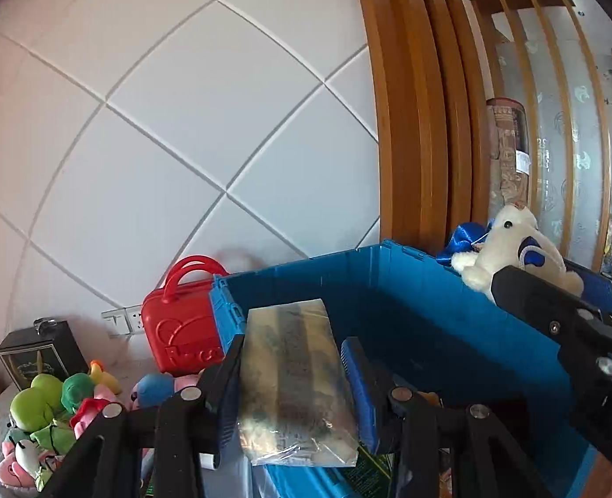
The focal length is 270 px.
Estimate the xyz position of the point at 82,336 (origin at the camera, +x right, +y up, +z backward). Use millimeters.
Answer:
(-652, -238, -559)

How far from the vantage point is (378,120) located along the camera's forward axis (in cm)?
69.6

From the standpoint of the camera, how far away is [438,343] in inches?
18.70

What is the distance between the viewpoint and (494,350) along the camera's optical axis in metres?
0.356

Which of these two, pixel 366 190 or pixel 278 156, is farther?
pixel 366 190

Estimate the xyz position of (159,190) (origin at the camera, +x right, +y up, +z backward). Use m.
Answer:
(-0.357, 0.151, -0.586)

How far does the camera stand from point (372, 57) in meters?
0.634

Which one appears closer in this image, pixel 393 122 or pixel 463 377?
pixel 463 377

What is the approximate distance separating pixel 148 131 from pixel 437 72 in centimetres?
82.9

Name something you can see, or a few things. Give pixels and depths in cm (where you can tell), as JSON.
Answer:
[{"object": "flat clear-wrapped packet", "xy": [295, 385]}, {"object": "red case", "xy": [180, 323], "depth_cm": 51.4}, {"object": "blue crate", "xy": [426, 310], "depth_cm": 50.4}]

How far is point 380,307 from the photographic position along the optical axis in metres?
0.635

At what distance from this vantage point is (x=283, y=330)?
4.64 inches

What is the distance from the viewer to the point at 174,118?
554 millimetres

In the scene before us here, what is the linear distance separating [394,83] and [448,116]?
0.227 metres

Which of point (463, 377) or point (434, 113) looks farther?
point (434, 113)

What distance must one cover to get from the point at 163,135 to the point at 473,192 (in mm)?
998

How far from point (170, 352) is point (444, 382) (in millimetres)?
597

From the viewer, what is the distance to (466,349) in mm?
412
